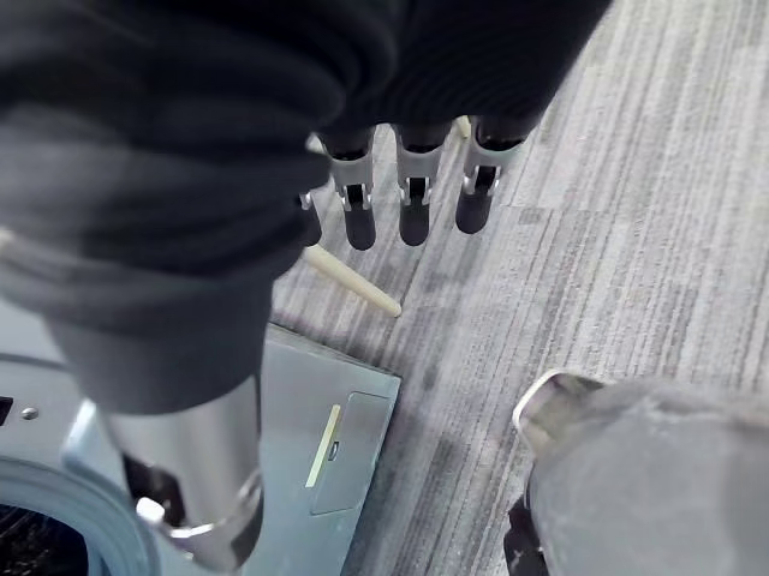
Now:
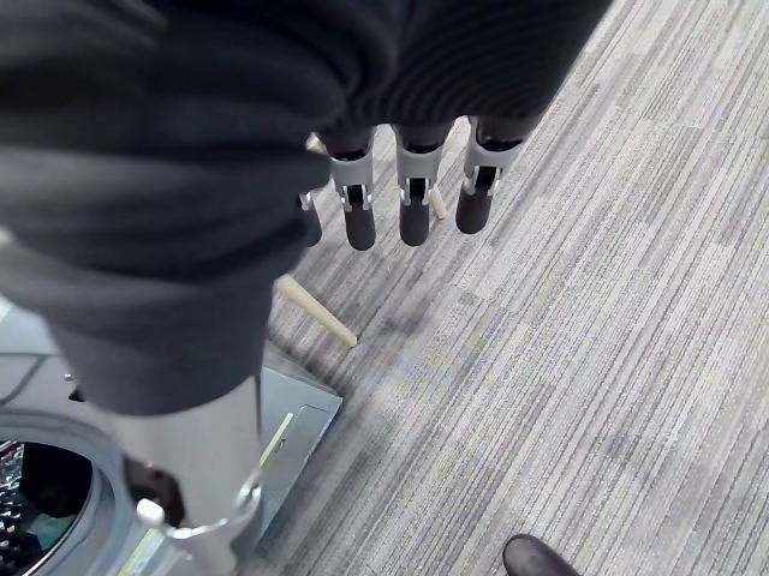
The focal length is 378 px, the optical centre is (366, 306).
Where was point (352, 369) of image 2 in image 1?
[403, 342]
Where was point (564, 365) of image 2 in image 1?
[701, 256]
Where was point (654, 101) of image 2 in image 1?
out of view
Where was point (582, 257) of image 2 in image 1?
[676, 114]
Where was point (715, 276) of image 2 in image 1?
out of view
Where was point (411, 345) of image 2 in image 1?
[471, 293]
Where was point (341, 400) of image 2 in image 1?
[399, 381]
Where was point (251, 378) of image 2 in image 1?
on the gripper
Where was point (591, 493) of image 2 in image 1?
out of view
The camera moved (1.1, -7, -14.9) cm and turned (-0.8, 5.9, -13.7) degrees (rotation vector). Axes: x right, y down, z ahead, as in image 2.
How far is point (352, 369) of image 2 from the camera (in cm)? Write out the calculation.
Same point in image 1: (403, 342)
Lens distortion: small
Without the rotation = (403, 342) rotated by (0.8, -5.9, 13.7) degrees = (355, 340)
Shift in y = 340 − 369 = -29 px
Pixels from centre = 340 − 306 = 34 px
Depth = (focal length × move down − pixels from centre × move ahead) / shift = (378 × (-7) − 34 × (-14.9)) / (-29) = (-2646 − (-506.6)) / (-29) = -2139.4 / (-29) = 73.8 cm
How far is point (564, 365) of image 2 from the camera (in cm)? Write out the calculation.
Same point in image 1: (701, 256)
Lens distortion: small
Without the rotation = (701, 256) rotated by (0.8, -5.9, 13.7) degrees = (640, 325)
Shift in x = 640 − 564 = 76 px
Pixels from centre = 640 − 366 = 274 px
Depth = (focal length × move right − pixels from centre × move ahead) / shift = (378 × 1.1 − 274 × (-14.9)) / 76 = (415.8 − (-4082.6)) / 76 = 4498.4 / 76 = 59.2 cm
